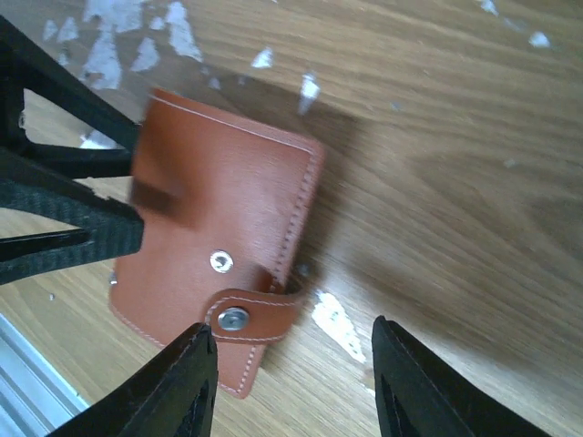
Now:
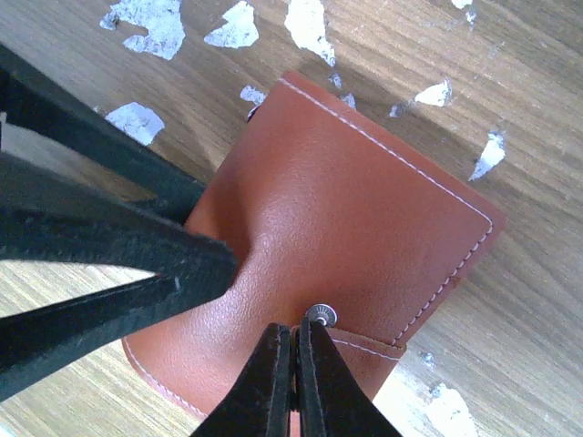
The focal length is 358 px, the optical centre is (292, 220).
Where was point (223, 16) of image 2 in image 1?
[138, 50]
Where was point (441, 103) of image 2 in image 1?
[267, 63]
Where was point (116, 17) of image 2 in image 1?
[86, 71]
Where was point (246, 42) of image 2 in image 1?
[152, 62]
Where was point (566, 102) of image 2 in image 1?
[348, 35]
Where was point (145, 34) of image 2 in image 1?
[101, 77]
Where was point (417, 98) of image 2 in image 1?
[252, 65]
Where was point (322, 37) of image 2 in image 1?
[192, 44]
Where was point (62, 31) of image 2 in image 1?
hidden
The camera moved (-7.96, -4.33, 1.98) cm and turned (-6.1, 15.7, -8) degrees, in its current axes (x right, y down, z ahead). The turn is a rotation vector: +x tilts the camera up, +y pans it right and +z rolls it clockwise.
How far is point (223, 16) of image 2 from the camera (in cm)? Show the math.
Same point in image 1: (138, 50)
Lens distortion: small
Without the rotation = (138, 50) rotated by (6.1, -15.7, 8) degrees = (23, -69)
Parallax in x = 23 - 223 = -200 px
Pixels from centre = 23 - 292 = -269 px
Depth = (focal length · move right - pixels from centre · move ahead) / parallax = (358 · (-7.96) - (-269) · 1.98) / (-200) = (-2849.68 - (-532.62)) / (-200) = -2317.06 / (-200) = 11.6 cm
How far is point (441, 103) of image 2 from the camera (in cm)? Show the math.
Same point in image 1: (267, 63)
Lens distortion: small
Without the rotation = (267, 63) rotated by (6.1, -15.7, 8) degrees = (188, -4)
Parallax in x = 188 - 441 = -253 px
Pixels from centre = 188 - 292 = -104 px
Depth = (focal length · move right - pixels from centre · move ahead) / parallax = (358 · (-7.96) - (-104) · 1.98) / (-253) = (-2849.68 - (-205.92)) / (-253) = -2643.76 / (-253) = 10.4 cm
